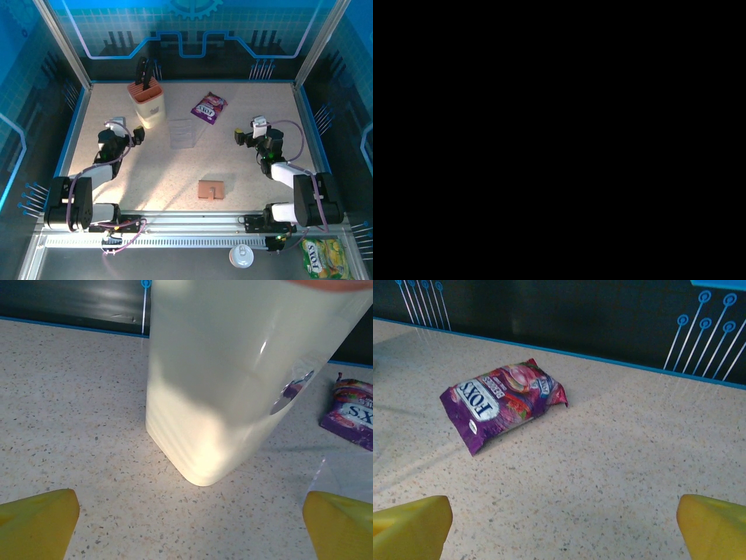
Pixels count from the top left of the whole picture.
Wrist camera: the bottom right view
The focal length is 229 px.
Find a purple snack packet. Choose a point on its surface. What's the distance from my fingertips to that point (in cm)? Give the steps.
Where the fingertips would meet: pixel (563, 507), depth ≈ 9.3 cm
Purple snack packet: pixel (504, 400), depth ≈ 29.6 cm
Ahead = object depth − fingertip depth = 29.6 − 9.3 = 20.3 cm
Right of the fingertips ≈ -7.4 cm
Down from the fingertips ≈ -6.3 cm
Straight-line distance = √(ahead² + right² + down²) = √(20.3² + (-7.4)² + (-6.3)²) = 22.5 cm
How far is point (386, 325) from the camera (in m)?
0.540
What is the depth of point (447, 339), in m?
0.495
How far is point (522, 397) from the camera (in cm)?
30.2
